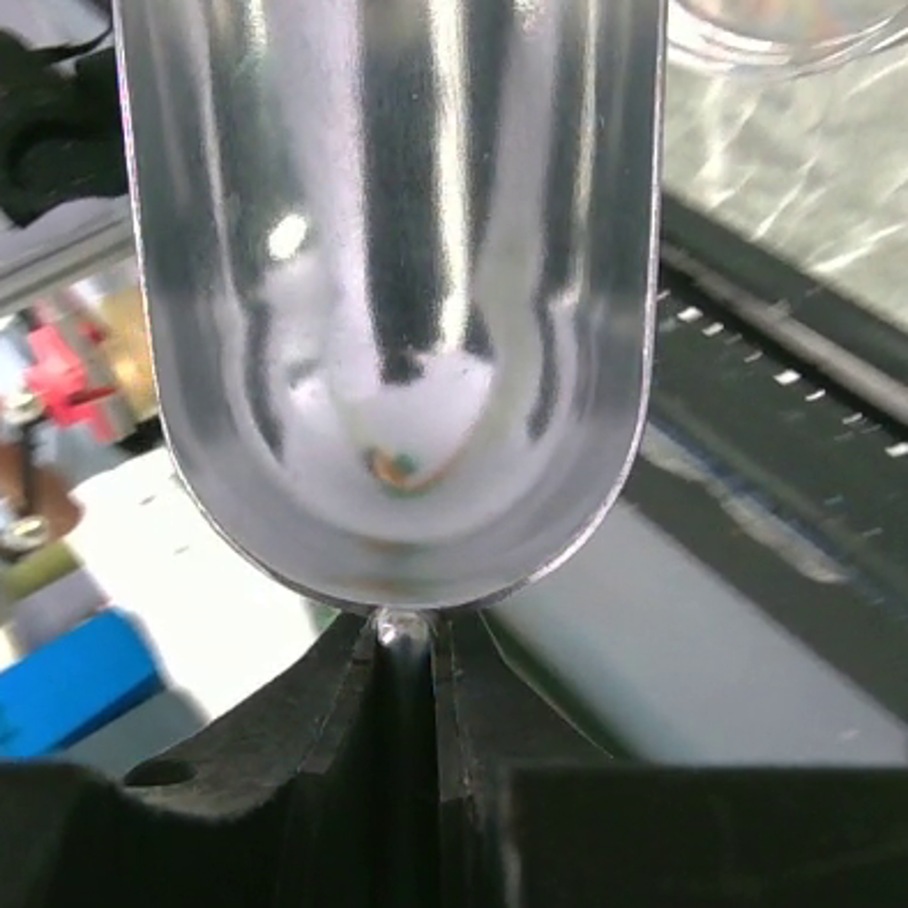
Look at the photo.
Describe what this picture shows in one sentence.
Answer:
A black gripper holds a shiny, empty-looking metal scoop above a cluttered work area with a blue object, a pink-red object, and part of a clear round container in view.
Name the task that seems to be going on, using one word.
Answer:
Scooping
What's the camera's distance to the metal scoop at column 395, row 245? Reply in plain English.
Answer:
Looks like 106mm.
